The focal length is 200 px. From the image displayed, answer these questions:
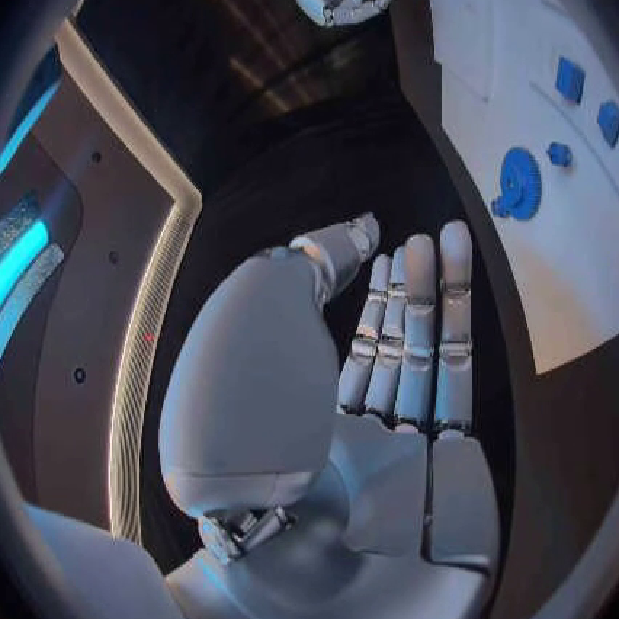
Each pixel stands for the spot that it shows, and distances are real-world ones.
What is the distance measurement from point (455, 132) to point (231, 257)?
0.984m

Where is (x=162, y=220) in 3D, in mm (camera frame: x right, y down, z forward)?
(-1159, -538, 1232)

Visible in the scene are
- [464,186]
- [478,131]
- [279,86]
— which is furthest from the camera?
[279,86]

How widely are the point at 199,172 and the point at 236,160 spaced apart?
1.325ft

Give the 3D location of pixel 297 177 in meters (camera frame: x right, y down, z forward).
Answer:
(-0.068, -0.530, 0.906)

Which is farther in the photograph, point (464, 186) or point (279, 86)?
point (279, 86)

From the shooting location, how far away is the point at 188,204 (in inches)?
54.34

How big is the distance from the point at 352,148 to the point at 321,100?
0.428 m

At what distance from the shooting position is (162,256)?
1201mm

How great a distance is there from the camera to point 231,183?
4.170ft

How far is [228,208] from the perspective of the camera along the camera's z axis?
3.799ft

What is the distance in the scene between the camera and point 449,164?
0.942 feet

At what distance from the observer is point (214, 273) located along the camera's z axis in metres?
1.002

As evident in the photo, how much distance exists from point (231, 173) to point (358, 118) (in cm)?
101.0

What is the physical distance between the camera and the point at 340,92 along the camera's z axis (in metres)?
0.850

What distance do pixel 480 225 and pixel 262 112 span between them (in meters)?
1.341

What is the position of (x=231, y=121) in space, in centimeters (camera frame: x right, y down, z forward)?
(-56.1, -103.5, 106.8)

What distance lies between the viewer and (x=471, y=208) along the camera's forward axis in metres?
0.245

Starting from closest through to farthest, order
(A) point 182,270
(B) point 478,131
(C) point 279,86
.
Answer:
(B) point 478,131 < (C) point 279,86 < (A) point 182,270

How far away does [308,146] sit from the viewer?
958 mm

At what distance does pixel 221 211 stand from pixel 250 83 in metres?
0.699

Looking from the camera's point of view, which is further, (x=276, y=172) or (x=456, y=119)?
(x=276, y=172)
